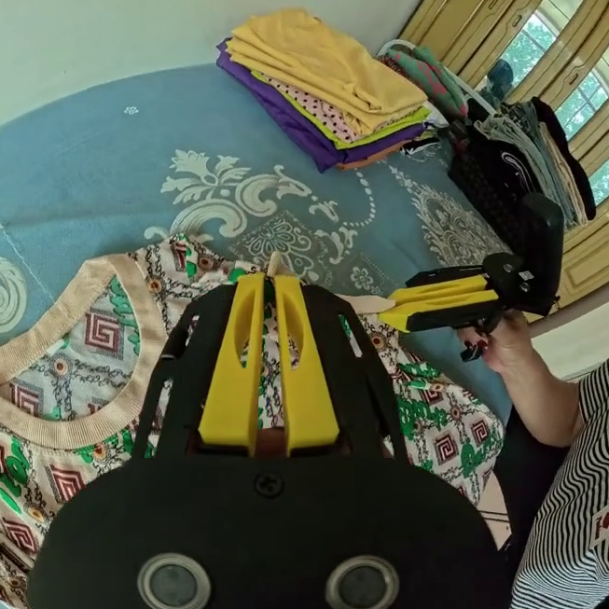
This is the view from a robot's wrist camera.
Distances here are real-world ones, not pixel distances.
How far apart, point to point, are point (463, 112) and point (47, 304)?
117.1 centimeters
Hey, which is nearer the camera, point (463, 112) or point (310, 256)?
point (310, 256)
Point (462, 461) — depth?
30.9 centimeters
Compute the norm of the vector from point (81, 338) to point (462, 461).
49.3 centimeters
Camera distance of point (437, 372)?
34.1 centimeters
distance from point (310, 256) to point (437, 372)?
24.0 centimeters
